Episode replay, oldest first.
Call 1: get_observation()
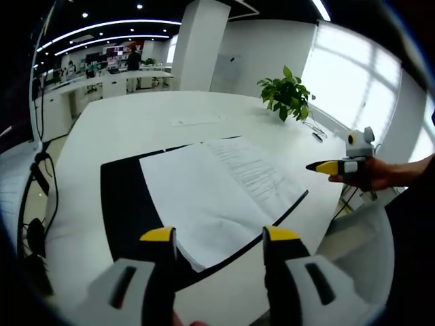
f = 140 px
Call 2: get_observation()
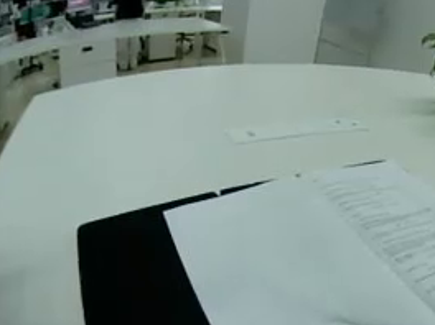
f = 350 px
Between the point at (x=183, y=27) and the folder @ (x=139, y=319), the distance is 249.8 cm.
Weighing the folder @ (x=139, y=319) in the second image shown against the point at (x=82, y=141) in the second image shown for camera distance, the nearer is the folder @ (x=139, y=319) in the second image shown.
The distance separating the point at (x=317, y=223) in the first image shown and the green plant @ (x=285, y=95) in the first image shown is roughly 78.5 cm.
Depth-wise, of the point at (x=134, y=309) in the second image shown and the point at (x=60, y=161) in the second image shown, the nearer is the point at (x=134, y=309) in the second image shown.
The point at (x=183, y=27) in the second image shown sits 248.8 cm from the camera.
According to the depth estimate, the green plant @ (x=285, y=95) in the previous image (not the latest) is 77.0 cm from the camera.
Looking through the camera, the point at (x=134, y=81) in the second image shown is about 99.1 cm away.
